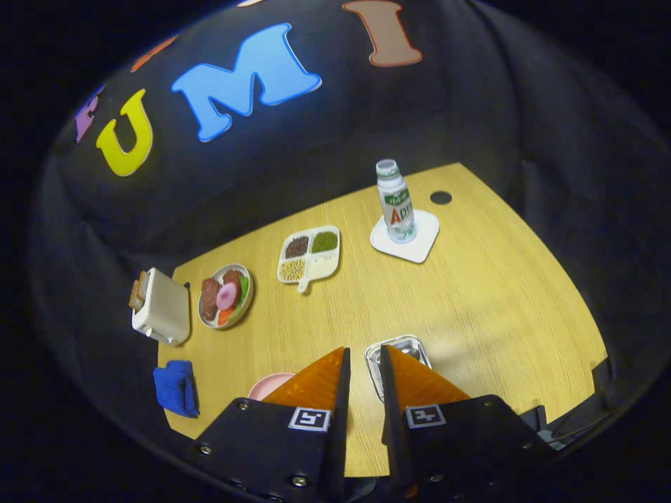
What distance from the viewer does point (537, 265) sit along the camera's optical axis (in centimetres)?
30.9

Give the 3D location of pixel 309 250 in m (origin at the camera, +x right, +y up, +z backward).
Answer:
(-0.061, 0.003, -0.536)

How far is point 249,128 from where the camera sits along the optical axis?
0.44 meters

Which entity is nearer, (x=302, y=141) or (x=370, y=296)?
(x=370, y=296)

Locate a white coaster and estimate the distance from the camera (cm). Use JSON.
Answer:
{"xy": [421, 246], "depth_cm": 44.0}

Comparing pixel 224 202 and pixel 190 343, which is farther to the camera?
pixel 224 202

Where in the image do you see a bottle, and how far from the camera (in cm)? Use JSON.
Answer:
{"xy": [395, 202], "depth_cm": 37.0}

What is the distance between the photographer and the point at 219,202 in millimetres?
599

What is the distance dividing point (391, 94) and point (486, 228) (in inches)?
16.96

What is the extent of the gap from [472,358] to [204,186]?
2.511 feet

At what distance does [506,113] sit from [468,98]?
0.14 meters

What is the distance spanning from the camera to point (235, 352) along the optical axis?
423mm

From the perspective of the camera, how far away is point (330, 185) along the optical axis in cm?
61.7

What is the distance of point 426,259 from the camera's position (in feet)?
1.40

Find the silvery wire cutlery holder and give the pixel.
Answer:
(416,351)

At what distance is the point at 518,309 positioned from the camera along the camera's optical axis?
0.28 m

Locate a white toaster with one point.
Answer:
(159,307)

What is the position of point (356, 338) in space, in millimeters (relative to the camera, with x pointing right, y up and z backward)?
(34, -175, -367)

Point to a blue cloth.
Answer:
(177, 388)

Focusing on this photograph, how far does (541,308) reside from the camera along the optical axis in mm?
254

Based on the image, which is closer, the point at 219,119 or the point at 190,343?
the point at 219,119

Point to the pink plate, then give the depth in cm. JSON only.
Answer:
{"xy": [268, 385], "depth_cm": 32.8}

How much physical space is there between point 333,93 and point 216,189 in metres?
0.43
